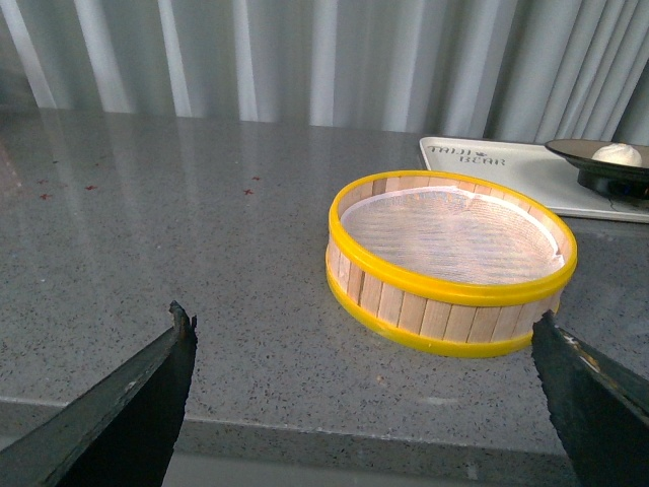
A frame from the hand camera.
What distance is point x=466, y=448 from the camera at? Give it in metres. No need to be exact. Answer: About 0.25 metres from the camera.
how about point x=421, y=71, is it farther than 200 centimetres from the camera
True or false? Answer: false
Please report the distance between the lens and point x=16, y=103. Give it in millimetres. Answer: 871 millimetres, roughly.
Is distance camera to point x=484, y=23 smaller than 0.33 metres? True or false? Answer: false
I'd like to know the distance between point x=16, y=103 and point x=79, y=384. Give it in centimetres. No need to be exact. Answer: approx 88 centimetres
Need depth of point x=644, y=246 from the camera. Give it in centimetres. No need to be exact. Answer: Estimated at 48 centimetres.
